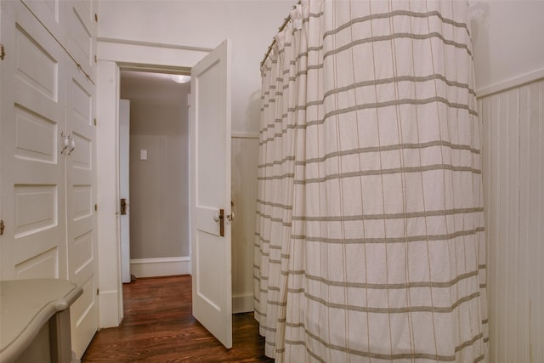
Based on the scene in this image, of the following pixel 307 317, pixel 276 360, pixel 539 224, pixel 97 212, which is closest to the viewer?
pixel 539 224

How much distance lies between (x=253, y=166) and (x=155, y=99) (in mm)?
1846

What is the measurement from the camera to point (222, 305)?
5.70 ft

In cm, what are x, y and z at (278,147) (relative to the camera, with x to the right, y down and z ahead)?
(4, -20, 159)

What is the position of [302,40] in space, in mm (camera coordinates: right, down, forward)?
(143, -667, 1293)

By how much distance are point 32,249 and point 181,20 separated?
1.89m

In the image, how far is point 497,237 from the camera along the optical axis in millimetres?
1062

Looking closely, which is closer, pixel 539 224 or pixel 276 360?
pixel 539 224

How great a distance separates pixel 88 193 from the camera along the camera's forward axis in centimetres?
183

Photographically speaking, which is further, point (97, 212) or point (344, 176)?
point (97, 212)

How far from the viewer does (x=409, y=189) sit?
950 mm

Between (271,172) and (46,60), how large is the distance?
1.24 metres

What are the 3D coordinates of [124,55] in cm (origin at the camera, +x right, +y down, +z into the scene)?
(-111, -95, 206)

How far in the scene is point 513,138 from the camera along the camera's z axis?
0.98m

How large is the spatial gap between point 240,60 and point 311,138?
57.2 inches

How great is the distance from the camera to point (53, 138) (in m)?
1.33

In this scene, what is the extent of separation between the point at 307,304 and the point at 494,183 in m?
0.90

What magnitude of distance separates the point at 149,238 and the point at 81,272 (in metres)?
1.69

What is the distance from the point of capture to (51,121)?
130 cm

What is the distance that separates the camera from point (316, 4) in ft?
3.92

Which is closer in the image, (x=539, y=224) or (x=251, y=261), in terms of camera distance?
(x=539, y=224)

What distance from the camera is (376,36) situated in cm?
98

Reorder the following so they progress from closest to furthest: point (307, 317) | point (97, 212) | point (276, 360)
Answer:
point (307, 317) < point (276, 360) < point (97, 212)
